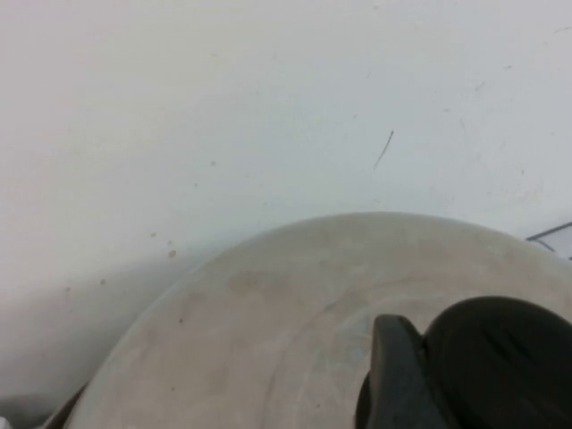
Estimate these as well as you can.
What is the depth value of the spot at pixel 242,60? Answer: ~267 millimeters.
What is the depth value of the spot at pixel 70,256? Answer: ~301 millimeters.
What is the depth value of the spot at pixel 96,201? Answer: ~285 millimeters.
What is the depth value of the spot at pixel 248,184? Answer: ~324 millimeters.
What is the depth value of the spot at pixel 383,147? Answer: ~355 millimeters.
What is the depth value of the spot at pixel 226,132? Answer: ~292 millimeters.
If you stretched a string from the spot at pixel 70,256 straight to the spot at pixel 242,60, how long would it be? Answer: ~143 millimeters.
Where along the depth axis is the spot at pixel 34,229, counting from the camera? Answer: ~280 millimeters.
